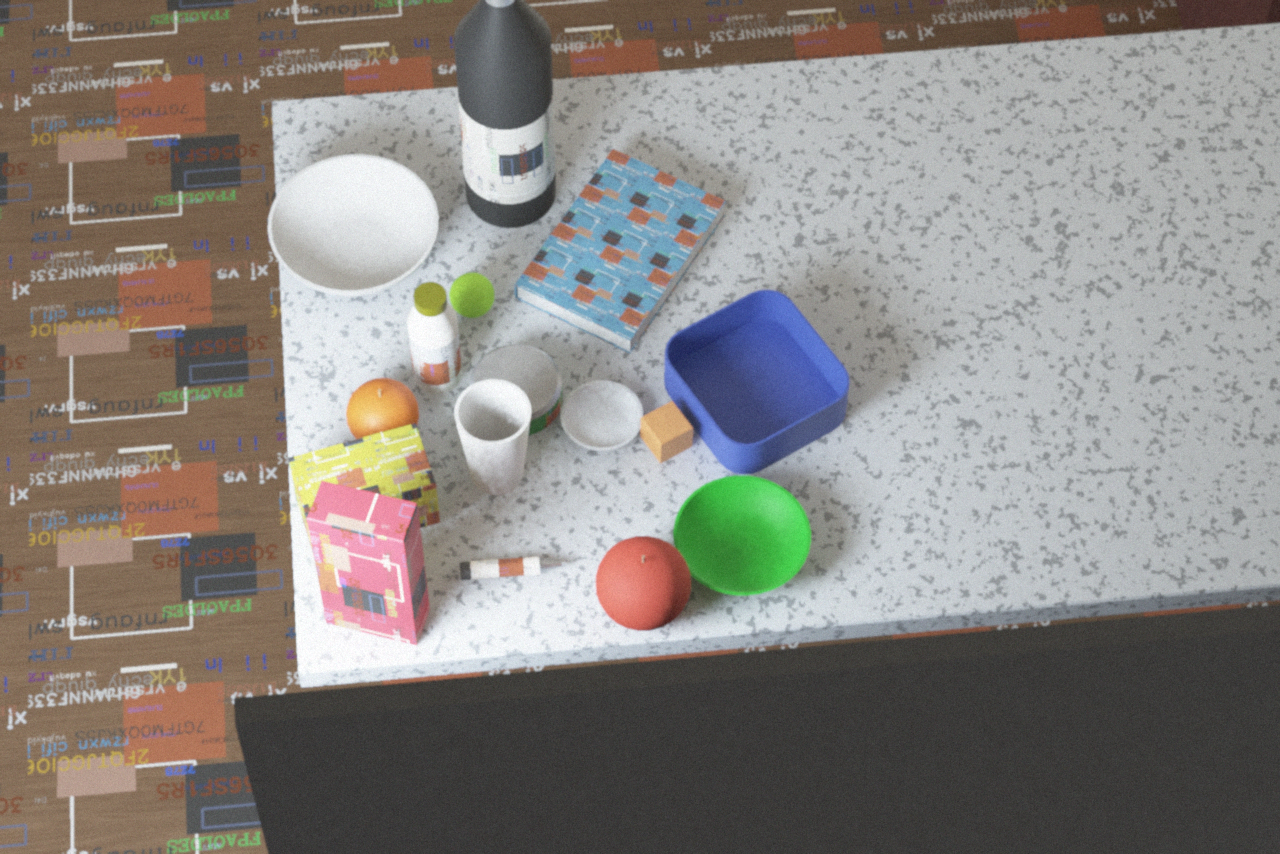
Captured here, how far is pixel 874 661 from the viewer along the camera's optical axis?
2044 millimetres

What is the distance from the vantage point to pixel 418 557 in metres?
2.507

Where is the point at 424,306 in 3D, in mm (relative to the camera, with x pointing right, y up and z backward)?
(-192, 108, -2623)

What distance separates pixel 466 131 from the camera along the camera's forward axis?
272.9 centimetres

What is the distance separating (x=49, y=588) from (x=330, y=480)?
1019 mm

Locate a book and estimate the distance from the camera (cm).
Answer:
(620, 250), 278.6 cm

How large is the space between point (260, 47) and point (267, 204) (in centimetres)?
26.0

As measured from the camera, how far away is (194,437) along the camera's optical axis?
3.620m

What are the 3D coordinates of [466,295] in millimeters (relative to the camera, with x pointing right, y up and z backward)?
(-162, 123, -2739)

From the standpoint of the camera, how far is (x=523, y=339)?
276.0 centimetres

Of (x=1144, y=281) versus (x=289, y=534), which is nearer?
(x=1144, y=281)

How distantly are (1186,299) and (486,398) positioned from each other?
0.682 m

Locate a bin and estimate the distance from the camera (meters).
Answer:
(756, 381), 2.734 meters

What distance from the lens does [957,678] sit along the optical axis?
6.795 ft

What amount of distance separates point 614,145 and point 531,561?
48.0 centimetres

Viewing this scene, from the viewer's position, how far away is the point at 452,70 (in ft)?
12.865

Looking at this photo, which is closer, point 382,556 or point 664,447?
point 382,556

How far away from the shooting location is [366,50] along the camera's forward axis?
155.05 inches

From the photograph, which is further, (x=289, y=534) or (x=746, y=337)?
(x=289, y=534)
